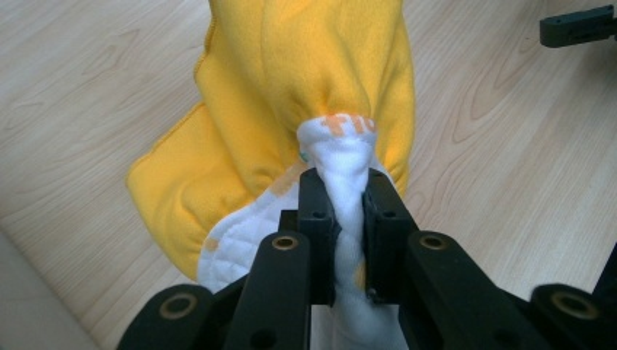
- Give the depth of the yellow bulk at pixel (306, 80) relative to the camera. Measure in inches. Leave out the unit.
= 3.6
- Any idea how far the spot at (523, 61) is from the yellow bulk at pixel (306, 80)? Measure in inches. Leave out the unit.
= 10.9
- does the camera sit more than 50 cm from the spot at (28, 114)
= No
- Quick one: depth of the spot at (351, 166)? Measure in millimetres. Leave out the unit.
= 91
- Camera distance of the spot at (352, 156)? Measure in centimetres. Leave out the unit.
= 9.1
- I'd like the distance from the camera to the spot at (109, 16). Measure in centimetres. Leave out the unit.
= 28.0
